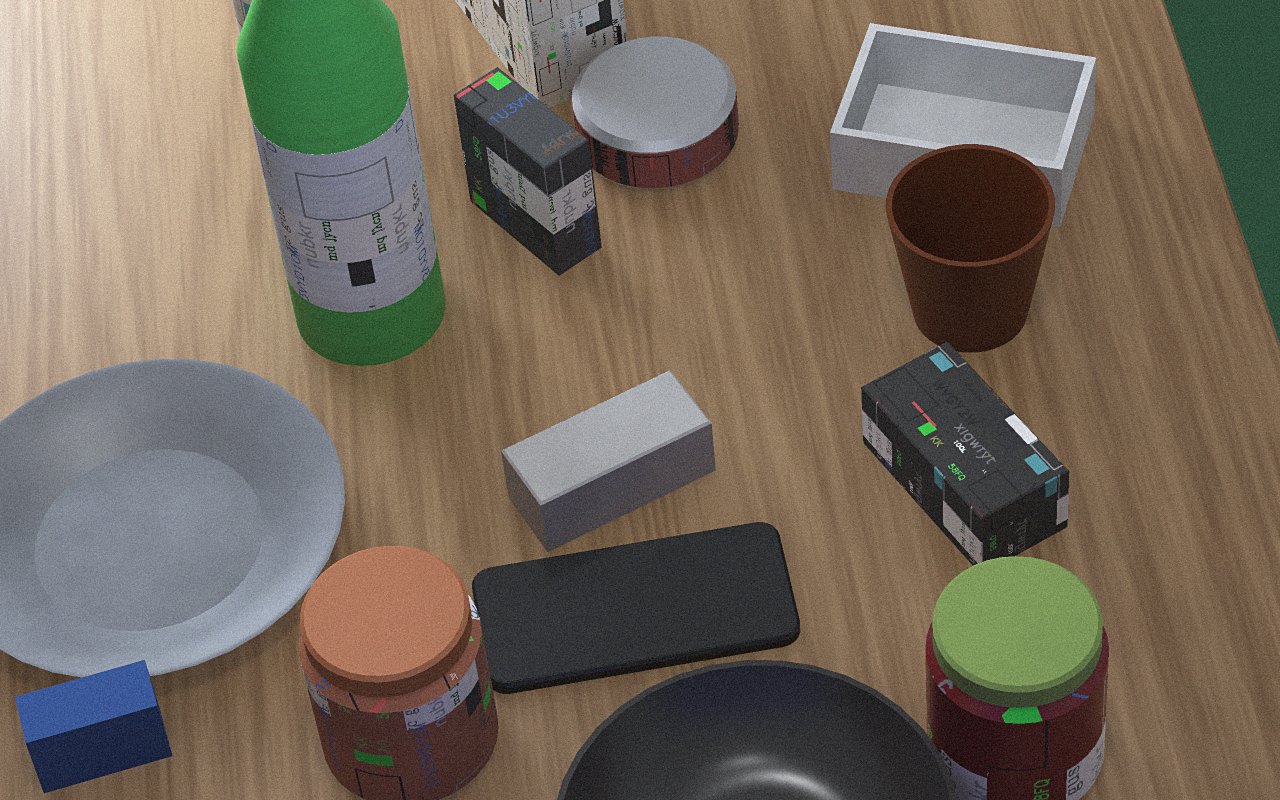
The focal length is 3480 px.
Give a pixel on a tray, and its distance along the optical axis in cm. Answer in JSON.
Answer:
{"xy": [958, 104], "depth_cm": 181.4}

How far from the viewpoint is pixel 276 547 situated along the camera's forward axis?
165.0 centimetres

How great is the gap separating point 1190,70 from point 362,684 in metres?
1.35

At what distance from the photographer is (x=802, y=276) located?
5.735 ft

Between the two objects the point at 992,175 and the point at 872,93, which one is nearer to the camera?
the point at 992,175

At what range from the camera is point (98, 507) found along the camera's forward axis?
167.9cm

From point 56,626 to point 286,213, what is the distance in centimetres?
22.4

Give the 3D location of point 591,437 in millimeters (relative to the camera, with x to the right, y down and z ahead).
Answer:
(-23, 18, 1640)

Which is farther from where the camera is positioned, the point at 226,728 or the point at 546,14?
the point at 546,14

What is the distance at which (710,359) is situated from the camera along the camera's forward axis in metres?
1.72

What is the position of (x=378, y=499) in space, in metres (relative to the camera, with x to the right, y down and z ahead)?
(-0.126, 0.048, 1.674)

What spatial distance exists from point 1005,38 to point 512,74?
26.3 cm

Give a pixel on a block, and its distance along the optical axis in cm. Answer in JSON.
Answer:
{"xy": [93, 726], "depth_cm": 155.2}

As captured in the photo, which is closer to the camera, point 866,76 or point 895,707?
point 895,707

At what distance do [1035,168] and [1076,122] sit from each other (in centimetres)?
7.7

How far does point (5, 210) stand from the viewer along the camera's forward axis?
71.64 inches

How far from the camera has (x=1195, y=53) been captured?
8.799 ft

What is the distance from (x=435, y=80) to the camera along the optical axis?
1859mm

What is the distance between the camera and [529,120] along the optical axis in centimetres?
172.2
